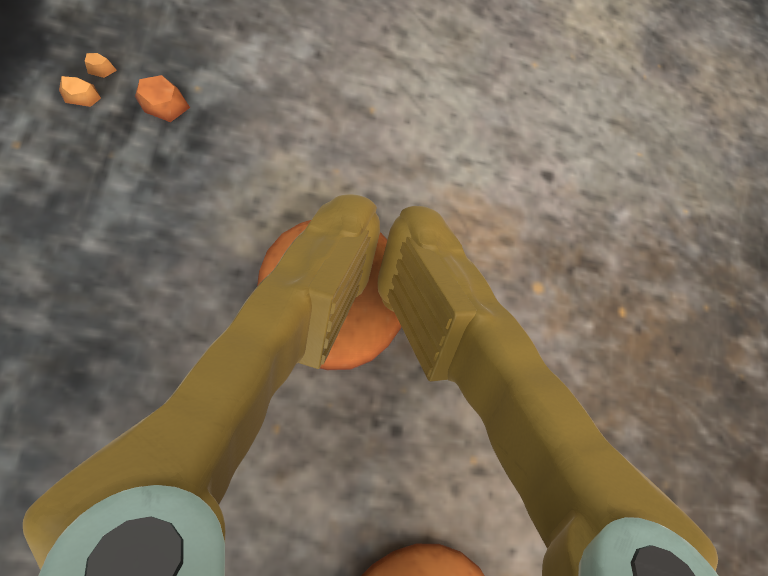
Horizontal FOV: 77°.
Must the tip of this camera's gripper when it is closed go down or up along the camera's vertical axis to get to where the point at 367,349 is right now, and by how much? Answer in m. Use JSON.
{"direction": "down", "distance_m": 0.030}

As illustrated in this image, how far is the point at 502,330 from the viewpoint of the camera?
0.10m

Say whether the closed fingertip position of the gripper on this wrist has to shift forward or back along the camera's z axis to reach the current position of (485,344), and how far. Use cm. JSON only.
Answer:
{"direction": "back", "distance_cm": 3.7}

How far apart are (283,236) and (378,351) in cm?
4.5

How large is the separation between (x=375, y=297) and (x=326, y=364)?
0.079 ft

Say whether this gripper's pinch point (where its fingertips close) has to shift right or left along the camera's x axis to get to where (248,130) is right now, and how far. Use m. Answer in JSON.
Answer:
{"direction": "left", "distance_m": 0.043}

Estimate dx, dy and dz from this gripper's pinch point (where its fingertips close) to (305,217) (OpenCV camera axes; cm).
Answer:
(-2.4, -1.0, 1.9)

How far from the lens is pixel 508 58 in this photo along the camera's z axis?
0.599 feet

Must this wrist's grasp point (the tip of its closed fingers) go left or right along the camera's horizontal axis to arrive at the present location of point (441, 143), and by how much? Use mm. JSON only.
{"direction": "right", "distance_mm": 22}

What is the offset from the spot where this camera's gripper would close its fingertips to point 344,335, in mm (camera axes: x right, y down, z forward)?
(-10, 26, 3)

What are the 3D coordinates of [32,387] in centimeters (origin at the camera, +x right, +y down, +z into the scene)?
(-9.5, 2.7, 13.0)

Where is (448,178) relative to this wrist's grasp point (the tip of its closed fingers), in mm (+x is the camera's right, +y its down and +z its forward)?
(24, -26, 32)

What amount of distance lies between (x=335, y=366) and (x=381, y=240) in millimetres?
41

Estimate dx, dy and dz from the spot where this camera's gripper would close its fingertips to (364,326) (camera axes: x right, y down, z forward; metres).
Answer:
(-0.004, 0.023, 0.004)

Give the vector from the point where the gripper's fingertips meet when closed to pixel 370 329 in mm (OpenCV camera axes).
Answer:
(-2, 24, 5)

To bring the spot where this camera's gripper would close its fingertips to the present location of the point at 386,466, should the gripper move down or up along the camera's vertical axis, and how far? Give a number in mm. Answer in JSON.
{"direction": "down", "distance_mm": 66}

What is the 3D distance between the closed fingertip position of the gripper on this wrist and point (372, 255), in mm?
10

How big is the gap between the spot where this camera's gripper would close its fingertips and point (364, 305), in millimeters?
19

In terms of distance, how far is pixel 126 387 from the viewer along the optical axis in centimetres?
13.4

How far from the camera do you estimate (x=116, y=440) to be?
0.06m
